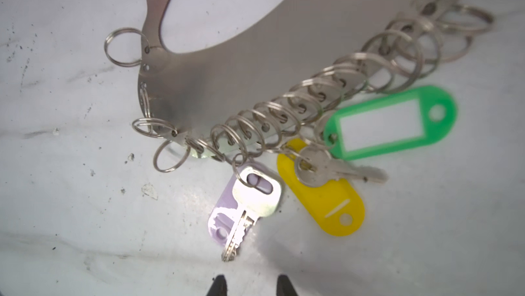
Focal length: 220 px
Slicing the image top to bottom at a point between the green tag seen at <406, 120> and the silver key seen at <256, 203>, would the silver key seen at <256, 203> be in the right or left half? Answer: Left.
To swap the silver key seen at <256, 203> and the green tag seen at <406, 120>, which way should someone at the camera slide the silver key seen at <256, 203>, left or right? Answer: Right.
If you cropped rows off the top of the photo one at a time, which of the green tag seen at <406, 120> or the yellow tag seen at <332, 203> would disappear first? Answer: The green tag.
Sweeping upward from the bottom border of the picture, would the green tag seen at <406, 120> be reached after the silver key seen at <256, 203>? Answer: Yes.
